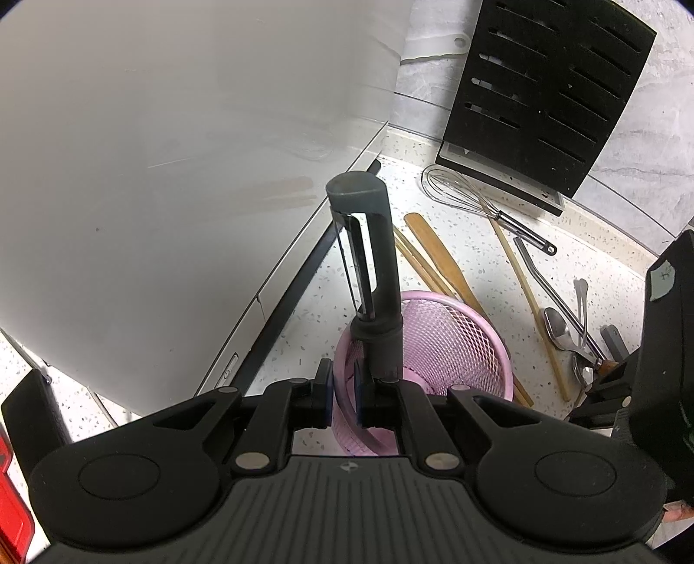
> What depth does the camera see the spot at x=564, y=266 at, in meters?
~0.328 m
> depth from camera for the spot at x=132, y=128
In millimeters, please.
~63 mm
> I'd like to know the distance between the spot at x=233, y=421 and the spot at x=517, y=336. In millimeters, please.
~268 mm
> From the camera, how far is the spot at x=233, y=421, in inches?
~3.1 in
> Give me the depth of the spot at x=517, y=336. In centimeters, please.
~26.9 cm
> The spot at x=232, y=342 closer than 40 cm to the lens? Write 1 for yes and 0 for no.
1
